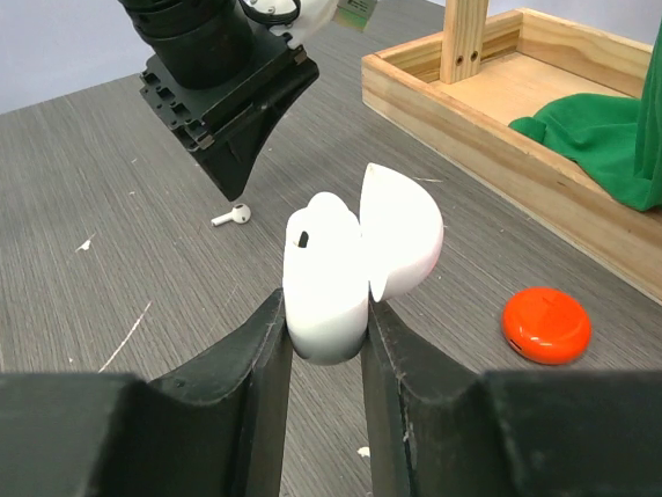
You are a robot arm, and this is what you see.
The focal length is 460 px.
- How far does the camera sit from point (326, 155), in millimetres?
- Estimated at 435 millimetres.
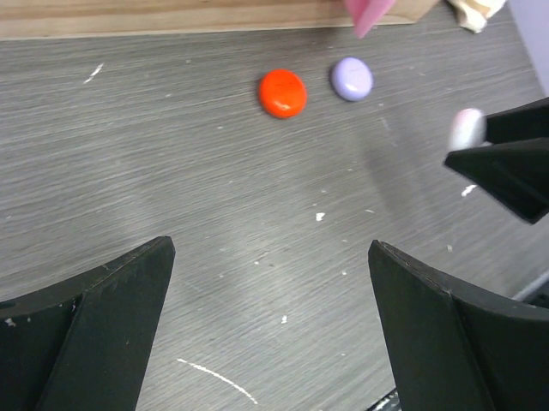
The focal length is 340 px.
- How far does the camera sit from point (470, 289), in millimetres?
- Estimated at 89 millimetres.
